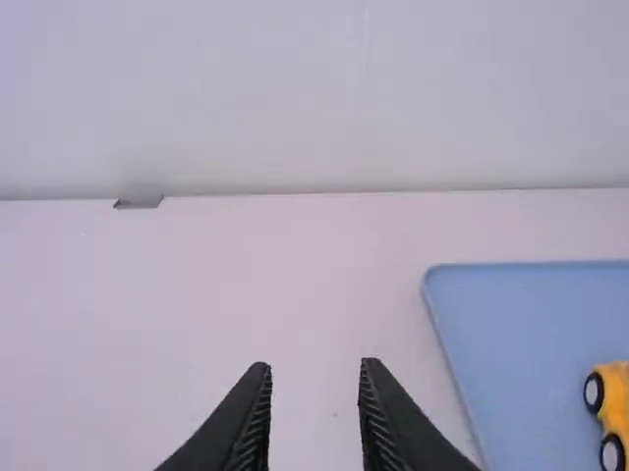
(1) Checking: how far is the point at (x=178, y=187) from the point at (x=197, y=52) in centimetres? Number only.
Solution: 19.9
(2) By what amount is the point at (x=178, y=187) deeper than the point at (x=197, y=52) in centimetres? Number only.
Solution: 10.6
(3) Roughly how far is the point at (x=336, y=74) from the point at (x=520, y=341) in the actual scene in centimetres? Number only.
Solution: 38.1
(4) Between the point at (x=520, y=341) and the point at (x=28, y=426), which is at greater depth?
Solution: point at (x=520, y=341)
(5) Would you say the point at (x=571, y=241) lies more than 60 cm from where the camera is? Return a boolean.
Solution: False
